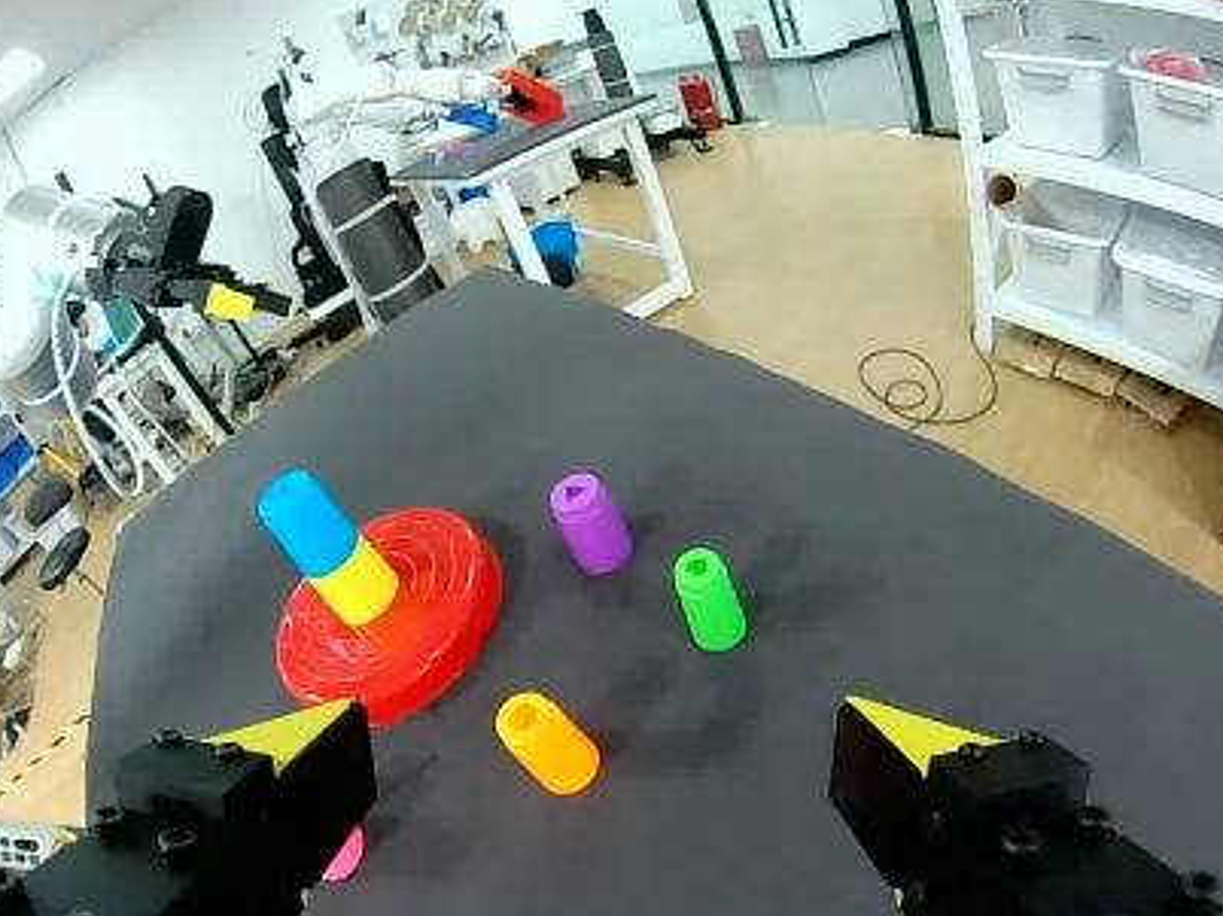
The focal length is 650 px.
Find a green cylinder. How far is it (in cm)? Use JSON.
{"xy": [716, 625], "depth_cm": 31.3}
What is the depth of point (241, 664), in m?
0.430
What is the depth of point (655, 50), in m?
3.491
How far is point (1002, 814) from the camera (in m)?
0.061
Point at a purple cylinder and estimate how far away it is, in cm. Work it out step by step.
Position in the image: (582, 506)
Edges: (567, 477), (613, 570)
Apparent size = √((613 − 567)² + (570 − 477)²) = 104 px
Real size ≈ 6.2 cm
Depth = focal length × real size / apparent size = 650 × 6.2 / 104 = 38.8 cm
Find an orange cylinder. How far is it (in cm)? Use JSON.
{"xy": [555, 750], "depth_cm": 26.6}
